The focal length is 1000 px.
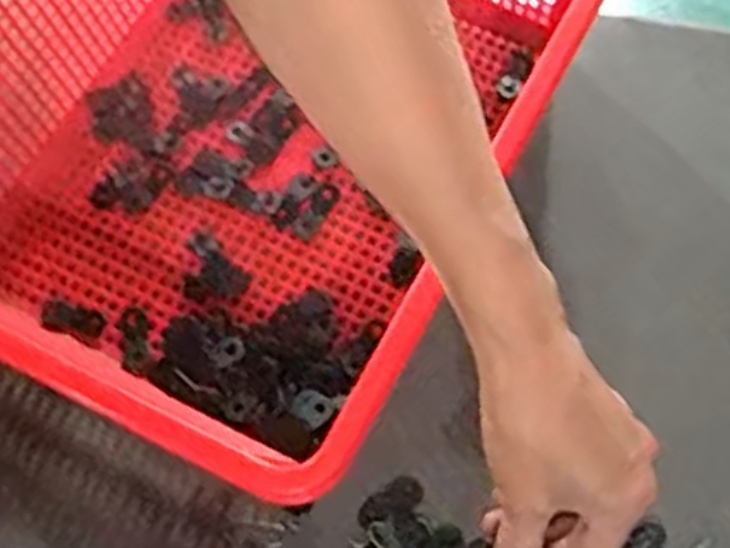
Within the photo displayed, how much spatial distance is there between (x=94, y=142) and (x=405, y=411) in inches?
10.14

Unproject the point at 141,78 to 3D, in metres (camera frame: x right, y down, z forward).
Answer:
(-0.141, -0.124, 0.651)

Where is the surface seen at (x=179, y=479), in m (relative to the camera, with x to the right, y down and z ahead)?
(-0.102, 0.114, 0.559)

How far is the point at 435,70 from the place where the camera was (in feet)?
1.132

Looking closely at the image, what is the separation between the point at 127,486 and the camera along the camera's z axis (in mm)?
560

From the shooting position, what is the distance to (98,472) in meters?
0.564

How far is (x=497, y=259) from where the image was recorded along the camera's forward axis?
0.357 metres

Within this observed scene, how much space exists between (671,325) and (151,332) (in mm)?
303

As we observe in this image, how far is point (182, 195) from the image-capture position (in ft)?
2.024

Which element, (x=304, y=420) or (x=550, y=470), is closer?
(x=550, y=470)

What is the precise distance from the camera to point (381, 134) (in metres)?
0.351

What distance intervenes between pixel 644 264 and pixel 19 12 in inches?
16.87

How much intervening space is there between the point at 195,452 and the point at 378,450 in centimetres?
14.7

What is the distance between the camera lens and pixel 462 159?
353 millimetres

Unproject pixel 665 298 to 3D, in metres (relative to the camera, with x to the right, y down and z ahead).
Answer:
(0.179, 0.015, 0.585)

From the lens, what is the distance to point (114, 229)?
61.3cm

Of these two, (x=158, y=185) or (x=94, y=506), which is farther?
(x=158, y=185)

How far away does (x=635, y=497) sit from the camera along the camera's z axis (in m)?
0.386

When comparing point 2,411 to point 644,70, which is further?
point 644,70

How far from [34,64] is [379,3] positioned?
1.317 ft

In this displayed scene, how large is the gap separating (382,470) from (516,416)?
19.5 centimetres

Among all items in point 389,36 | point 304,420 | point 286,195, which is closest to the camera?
point 389,36

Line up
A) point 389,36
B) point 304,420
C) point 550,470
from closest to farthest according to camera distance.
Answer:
1. point 389,36
2. point 550,470
3. point 304,420
